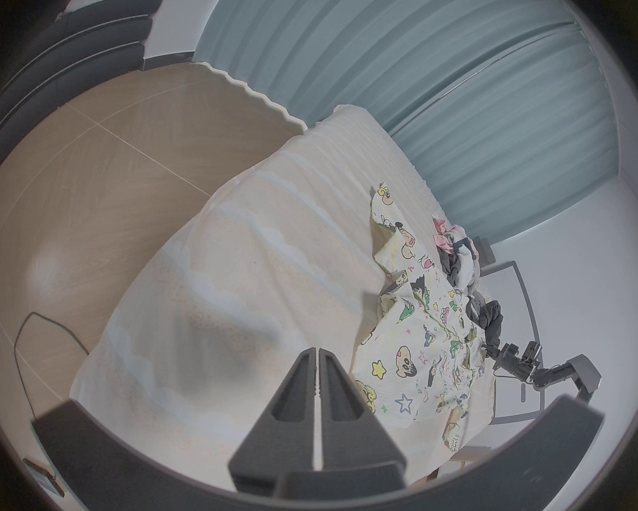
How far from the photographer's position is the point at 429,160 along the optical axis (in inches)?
45.87

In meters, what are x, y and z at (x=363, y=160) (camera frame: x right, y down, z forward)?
(0.114, -0.244, 0.423)

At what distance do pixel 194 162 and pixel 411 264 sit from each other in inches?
31.90

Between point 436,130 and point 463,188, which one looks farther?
point 463,188

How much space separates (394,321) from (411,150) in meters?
1.430

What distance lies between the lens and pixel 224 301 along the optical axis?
118 mm

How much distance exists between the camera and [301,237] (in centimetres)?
19.0

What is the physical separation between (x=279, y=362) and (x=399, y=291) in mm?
195

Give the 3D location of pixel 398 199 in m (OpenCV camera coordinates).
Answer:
(0.227, -0.160, 0.475)

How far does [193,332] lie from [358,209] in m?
0.278

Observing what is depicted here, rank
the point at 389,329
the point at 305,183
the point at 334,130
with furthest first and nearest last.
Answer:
the point at 334,130 > the point at 305,183 > the point at 389,329

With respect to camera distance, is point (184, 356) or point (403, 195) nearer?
point (184, 356)

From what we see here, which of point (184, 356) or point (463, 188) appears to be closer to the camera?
point (184, 356)

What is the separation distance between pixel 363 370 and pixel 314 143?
0.373 m

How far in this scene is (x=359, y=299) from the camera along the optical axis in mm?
205

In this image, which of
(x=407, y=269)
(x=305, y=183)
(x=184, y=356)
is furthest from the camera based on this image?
(x=407, y=269)

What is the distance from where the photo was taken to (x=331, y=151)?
0.332 m

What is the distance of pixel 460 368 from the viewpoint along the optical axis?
332 millimetres

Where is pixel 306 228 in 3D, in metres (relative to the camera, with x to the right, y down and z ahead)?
(-0.014, -0.030, 0.200)

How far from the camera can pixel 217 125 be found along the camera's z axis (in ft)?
2.348

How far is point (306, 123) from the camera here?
47.06 inches

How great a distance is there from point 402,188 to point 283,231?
54.6cm

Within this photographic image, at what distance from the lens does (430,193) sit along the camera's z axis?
1.029 m
